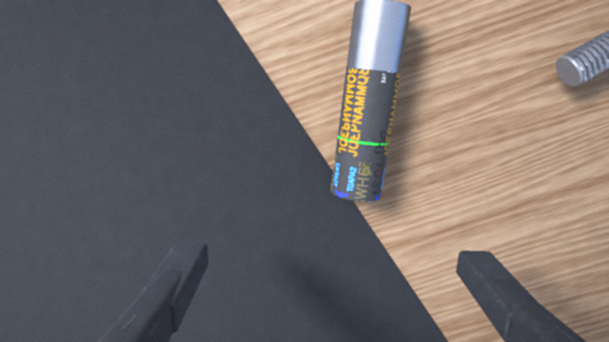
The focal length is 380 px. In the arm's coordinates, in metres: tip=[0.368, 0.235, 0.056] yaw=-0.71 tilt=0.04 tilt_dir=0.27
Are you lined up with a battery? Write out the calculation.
Battery: at (369, 98)
Spot straight below the gripper: (323, 209)
Error right in the picture ~ 0.011 m
Error up in the picture ~ 0.045 m
Picture right, in the arm's axes = (cos(yaw), sin(yaw)) = (cos(-0.71), sin(-0.71)) = (0.758, -0.652)
Picture up, in the arm's axes = (-sin(yaw), cos(yaw)) = (0.652, 0.758)
Move = error right * picture right + error up * picture up = 0.011 * (0.758, -0.652) + 0.045 * (0.652, 0.758) = (0.038, 0.027) m
New position = tip + move = (0.368, 0.235) + (0.038, 0.027) = (0.406, 0.262) m
Distance to move = sqrt(0.038**2 + 0.027**2) = 0.047 m
Lined up (within 0.02 m)? 0.047 >= 0.02, so no
